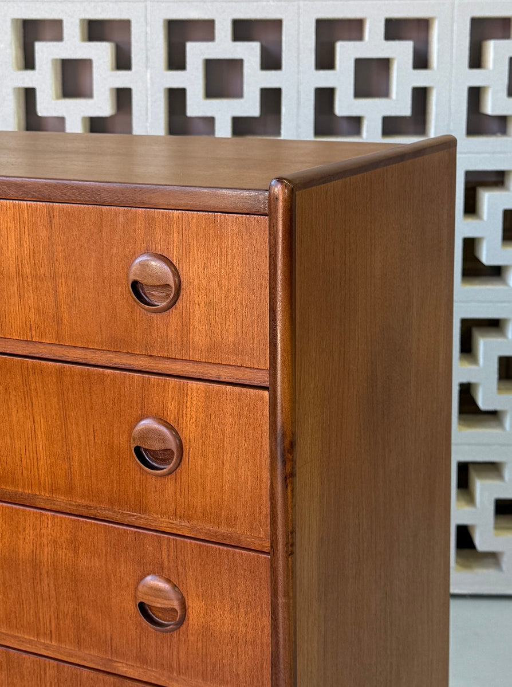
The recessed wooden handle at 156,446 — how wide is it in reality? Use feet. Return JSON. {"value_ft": 0.2}
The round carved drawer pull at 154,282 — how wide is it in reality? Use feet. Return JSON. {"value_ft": 0.2}
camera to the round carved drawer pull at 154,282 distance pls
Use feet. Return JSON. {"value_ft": 4.7}
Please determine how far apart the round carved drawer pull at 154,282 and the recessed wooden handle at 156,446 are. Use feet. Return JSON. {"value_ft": 0.6}
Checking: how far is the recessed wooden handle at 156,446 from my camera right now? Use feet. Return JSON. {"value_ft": 4.8}
